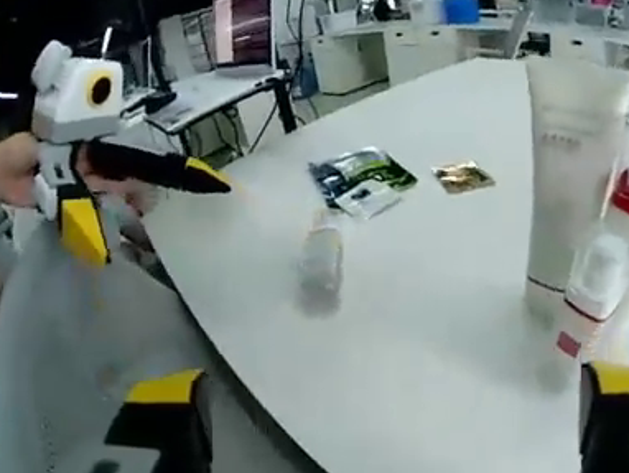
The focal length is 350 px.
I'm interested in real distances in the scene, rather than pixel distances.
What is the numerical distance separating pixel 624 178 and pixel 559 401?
0.483 feet

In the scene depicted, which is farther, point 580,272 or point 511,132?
point 511,132

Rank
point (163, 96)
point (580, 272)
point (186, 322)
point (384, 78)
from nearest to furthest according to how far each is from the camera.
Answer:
point (580, 272), point (186, 322), point (163, 96), point (384, 78)

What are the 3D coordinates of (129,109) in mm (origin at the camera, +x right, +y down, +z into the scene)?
(-823, -510, 1260)

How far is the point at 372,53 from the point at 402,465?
13.302ft

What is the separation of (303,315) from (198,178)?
15.2 cm

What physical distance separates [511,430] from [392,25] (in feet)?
10.670

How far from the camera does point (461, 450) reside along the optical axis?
168mm

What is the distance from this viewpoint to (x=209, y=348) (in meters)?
0.308

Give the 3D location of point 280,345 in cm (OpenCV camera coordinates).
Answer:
(-3.1, 9.1, 28.2)

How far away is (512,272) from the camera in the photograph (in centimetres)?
26.4

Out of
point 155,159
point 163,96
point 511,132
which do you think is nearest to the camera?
point 155,159

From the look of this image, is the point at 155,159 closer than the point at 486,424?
No

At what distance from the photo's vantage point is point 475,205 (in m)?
0.356

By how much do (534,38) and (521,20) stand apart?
412 millimetres

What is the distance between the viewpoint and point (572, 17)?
254.2 cm

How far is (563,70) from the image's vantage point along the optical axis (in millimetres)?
128

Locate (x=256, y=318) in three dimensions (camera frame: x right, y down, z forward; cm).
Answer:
(-5.6, 7.6, 31.4)

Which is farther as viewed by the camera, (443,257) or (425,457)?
(443,257)

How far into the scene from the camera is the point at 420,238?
1.109 feet

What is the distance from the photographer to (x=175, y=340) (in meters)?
0.316

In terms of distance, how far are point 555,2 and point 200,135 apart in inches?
167.59

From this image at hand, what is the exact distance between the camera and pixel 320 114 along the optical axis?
10.564 feet
